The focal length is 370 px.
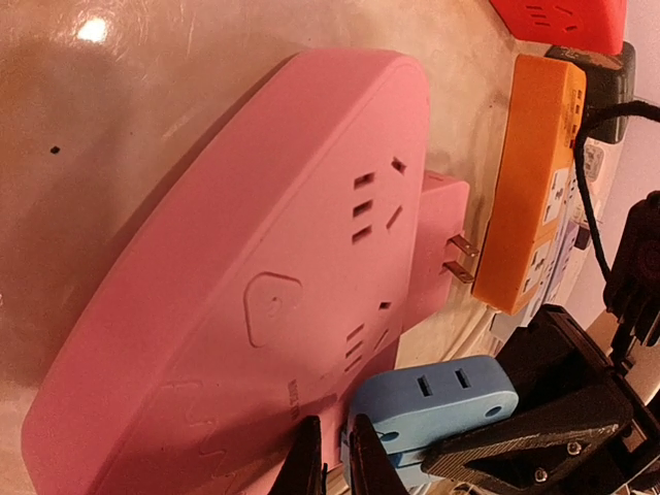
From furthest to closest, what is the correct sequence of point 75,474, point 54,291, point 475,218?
point 475,218, point 54,291, point 75,474

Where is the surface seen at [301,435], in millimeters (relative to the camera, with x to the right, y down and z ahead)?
(-7, 45, 80)

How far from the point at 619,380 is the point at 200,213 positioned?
16.9 centimetres

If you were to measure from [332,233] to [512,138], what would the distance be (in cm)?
15.9

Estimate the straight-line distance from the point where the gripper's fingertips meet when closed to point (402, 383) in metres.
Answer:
0.024

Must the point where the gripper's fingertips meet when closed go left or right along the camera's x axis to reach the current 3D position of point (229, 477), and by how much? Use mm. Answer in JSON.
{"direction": "left", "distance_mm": 25}

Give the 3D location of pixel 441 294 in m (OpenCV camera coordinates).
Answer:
(0.051, 0.021, 0.161)

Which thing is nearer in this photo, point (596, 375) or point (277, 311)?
point (277, 311)

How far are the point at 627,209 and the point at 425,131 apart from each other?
2.694 feet

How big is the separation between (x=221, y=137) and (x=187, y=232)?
23 mm

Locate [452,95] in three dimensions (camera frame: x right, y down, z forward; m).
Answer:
(0.051, -0.064, 0.138)

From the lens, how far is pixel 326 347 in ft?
0.273

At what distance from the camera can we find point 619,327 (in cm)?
12.0

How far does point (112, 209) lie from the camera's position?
75mm

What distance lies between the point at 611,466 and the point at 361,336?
0.413ft

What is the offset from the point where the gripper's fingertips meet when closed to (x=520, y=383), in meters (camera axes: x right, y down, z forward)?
(0.086, 0.011, 0.050)

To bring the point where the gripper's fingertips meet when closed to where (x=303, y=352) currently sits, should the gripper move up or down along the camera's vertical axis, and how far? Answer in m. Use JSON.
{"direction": "up", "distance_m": 0.028}

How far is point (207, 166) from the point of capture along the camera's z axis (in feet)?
0.221

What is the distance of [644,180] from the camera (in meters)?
0.590

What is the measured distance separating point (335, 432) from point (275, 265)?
0.075 meters

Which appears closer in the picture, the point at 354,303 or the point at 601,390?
the point at 354,303

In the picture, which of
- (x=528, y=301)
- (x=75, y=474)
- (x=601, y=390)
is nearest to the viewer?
(x=75, y=474)

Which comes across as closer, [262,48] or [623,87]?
[262,48]

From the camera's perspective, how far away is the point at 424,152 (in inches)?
3.48

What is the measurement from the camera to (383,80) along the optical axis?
6.7cm

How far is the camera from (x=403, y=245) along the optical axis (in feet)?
0.318

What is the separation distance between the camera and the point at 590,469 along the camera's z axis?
0.350 ft
